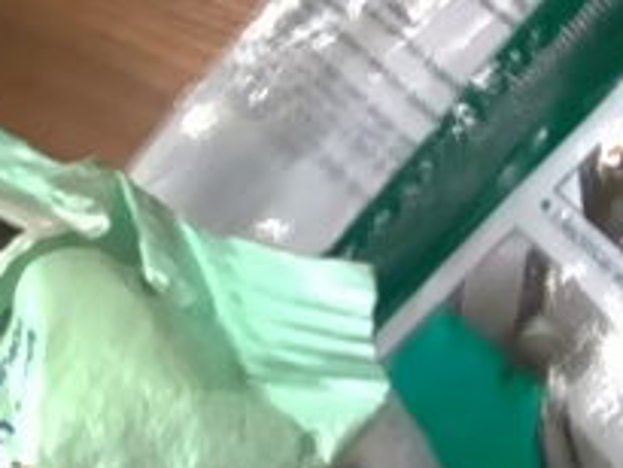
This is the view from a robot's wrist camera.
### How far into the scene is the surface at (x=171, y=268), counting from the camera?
4.1in

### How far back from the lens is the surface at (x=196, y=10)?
9.7in

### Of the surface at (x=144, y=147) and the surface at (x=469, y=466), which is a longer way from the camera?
the surface at (x=144, y=147)

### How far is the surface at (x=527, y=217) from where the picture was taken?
7.3in

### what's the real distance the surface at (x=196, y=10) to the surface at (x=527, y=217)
4.1in

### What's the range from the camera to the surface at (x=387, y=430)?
7.6in

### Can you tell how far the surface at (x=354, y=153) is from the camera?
8.0in

